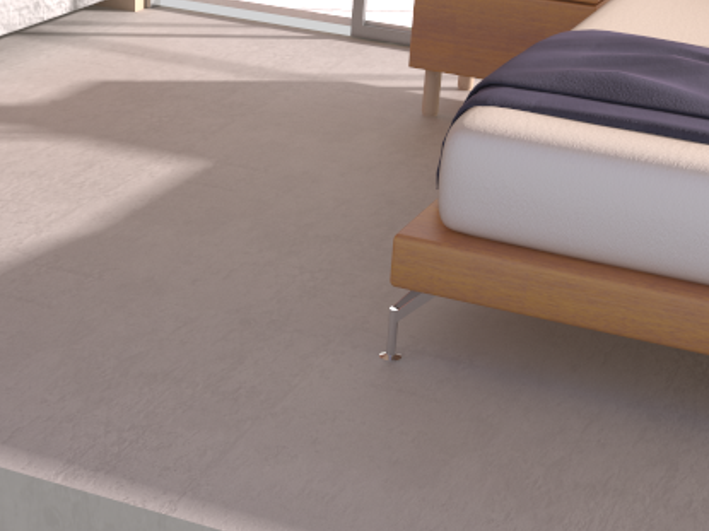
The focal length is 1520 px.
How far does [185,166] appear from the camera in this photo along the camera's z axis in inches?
186

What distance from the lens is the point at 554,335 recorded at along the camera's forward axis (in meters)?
3.72

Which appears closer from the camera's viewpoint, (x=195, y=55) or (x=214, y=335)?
(x=214, y=335)

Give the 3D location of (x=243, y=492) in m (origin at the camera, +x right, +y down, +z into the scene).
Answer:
(-0.22, 0.44, 2.93)

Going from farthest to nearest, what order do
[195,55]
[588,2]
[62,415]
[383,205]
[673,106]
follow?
[195,55] → [588,2] → [383,205] → [673,106] → [62,415]

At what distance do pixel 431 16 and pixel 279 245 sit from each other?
1406mm

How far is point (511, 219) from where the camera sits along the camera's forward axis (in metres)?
3.35

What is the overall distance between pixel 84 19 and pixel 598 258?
3.65 m

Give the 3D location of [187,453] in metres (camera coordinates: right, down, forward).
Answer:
(-0.34, 0.38, 3.05)

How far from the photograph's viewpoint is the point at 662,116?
11.3ft

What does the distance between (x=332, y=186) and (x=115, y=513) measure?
1935 millimetres

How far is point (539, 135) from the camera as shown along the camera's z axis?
3.32 meters

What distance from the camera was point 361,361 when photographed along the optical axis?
138 inches

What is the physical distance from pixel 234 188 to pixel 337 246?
53 centimetres

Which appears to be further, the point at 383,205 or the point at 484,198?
the point at 383,205

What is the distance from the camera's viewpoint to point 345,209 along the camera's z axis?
4.46 m

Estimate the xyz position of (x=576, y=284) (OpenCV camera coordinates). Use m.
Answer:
(0.48, 0.04, 3.29)

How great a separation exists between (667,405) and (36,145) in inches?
91.3

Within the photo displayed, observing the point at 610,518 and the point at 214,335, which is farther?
the point at 214,335

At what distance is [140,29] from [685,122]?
11.0 feet

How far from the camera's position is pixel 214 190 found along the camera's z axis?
4534mm

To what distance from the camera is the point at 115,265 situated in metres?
3.94

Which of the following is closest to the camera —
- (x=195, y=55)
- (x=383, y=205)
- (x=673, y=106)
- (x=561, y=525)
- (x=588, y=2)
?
(x=561, y=525)
